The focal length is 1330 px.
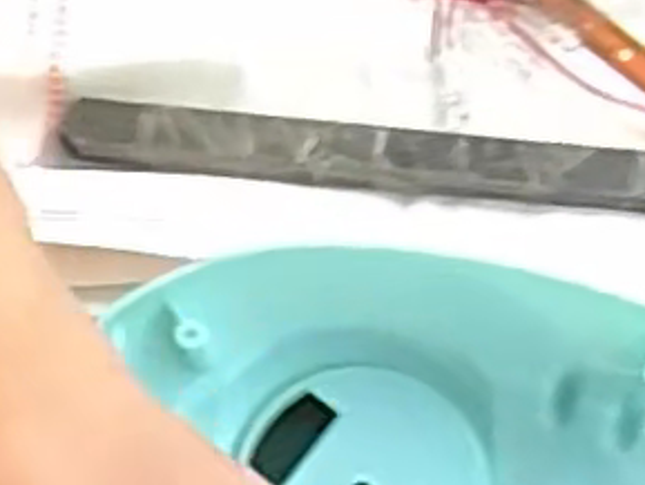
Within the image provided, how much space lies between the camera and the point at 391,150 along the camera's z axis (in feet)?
1.104

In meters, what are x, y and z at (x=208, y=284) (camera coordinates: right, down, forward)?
(-0.023, 0.008, 0.267)

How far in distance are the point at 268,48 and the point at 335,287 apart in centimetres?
10.5

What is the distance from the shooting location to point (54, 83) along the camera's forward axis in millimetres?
343

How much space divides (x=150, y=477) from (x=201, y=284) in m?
0.071

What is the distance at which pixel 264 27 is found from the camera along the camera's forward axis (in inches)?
13.98

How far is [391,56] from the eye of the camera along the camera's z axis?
350 millimetres

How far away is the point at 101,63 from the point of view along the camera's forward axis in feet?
1.138

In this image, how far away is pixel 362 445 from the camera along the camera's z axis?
280 millimetres

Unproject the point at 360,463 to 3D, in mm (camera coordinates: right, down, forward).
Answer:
(8, 46, 279)

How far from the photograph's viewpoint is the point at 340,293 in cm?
26.9

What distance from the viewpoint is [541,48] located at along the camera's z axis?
351 mm

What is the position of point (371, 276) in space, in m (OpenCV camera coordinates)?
(0.010, 0.007, 0.266)

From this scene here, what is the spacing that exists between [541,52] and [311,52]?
61 mm

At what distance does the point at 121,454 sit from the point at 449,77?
17.5cm

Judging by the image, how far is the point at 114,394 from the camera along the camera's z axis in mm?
214

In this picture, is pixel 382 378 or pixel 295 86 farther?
pixel 295 86

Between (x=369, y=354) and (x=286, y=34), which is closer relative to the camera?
(x=369, y=354)

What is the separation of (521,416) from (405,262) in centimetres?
4.3

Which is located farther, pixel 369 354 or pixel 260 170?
pixel 260 170

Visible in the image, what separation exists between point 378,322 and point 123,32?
0.411 ft
